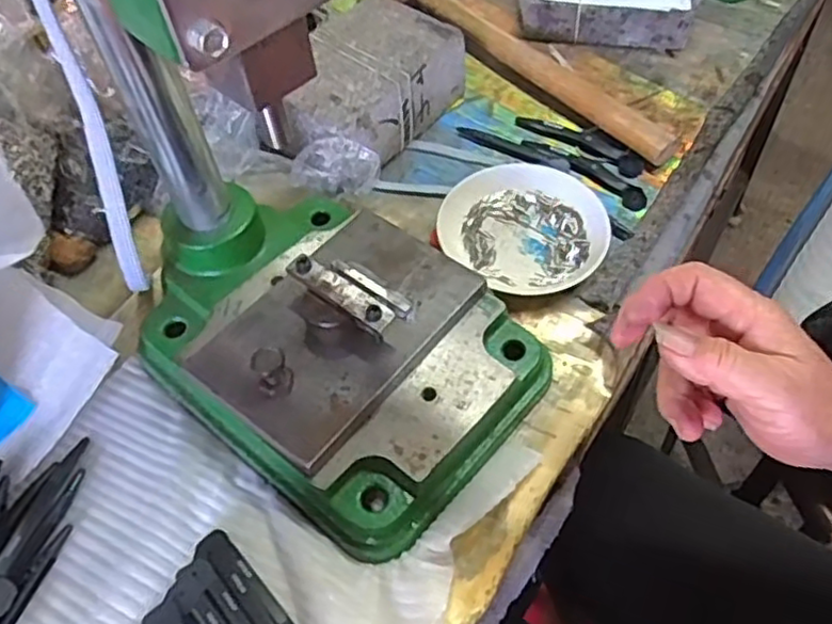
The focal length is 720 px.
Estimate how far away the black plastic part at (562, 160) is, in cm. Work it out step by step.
Opposite edges: (456, 126), (645, 208)
Actual size ~ 16.3 cm
Apparent size = sqrt((645 - 456)**2 + (208 - 126)**2) = 206 px
Depth = focal length * actual size / apparent size = 720 * 16.3 / 206 = 57.0 cm
